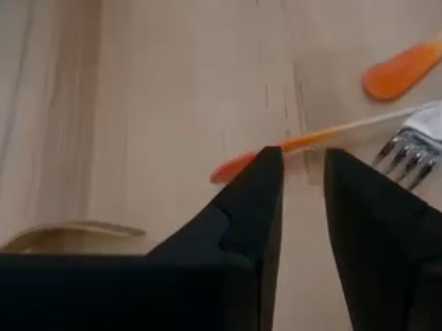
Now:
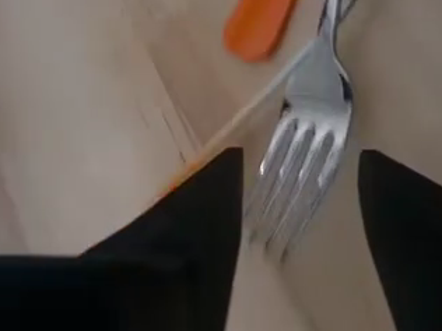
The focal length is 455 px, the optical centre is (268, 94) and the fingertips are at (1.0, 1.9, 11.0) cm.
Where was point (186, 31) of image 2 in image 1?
[330, 63]
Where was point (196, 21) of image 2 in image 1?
[342, 60]
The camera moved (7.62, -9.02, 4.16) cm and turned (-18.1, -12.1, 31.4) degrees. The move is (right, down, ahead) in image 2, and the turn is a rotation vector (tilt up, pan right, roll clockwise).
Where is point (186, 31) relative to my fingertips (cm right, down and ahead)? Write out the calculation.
In image 1: (330, 63)
Lens distortion: small
Without the rotation = (330, 63) rotated by (18.1, 12.1, -31.4) degrees = (366, -149)
Shift in x = 366 - 186 = 180 px
Pixels from centre = 366 - 268 = 98 px
Depth = (focal length * move right - pixels from centre * move ahead) / shift = (455 * 7.62 - 98 * 4.16) / 180 = (3467.1 - 407.68) / 180 = 3059.42 / 180 = 17.0 cm
Right of the camera = (x - centre x) * depth / focal length = (186 - 268) * 17.0 / 455 = -3.1 cm
Down from the camera = (y - centre y) * depth / focal length = (31 - 94) * 17.0 / 455 = -2.4 cm
From the fingertips = (right, down, depth) - fingertips = (-3.1, -2.4, 17.0) - (1.0, 1.9, 11.0) = (-4.1, -4.3, 6.0) cm
Between the fingers? no
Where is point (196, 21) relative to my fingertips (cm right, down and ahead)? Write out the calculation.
In image 1: (342, 60)
Lens distortion: small
Without the rotation = (342, 60) rotated by (18.1, 12.1, -31.4) degrees = (377, -161)
Shift in y = -161 - 21 = -182 px
Pixels from centre = -161 - 94 = -255 px
Depth = (focal length * move down - pixels from centre * move ahead) / shift = (455 * (-9.02) - (-255) * 4.16) / (-182) = (-4104.1 - (-1060.8)) / (-182) = -3043.3 / (-182) = 16.7 cm
Right of the camera = (x - centre x) * depth / focal length = (196 - 268) * 16.7 / 455 = -2.6 cm
Down from the camera = (y - centre y) * depth / focal length = (21 - 94) * 16.7 / 455 = -2.7 cm
From the fingertips = (right, down, depth) - fingertips = (-2.6, -2.7, 16.7) - (1.0, 1.9, 11.0) = (-3.6, -4.6, 5.7) cm
Between the fingers? no
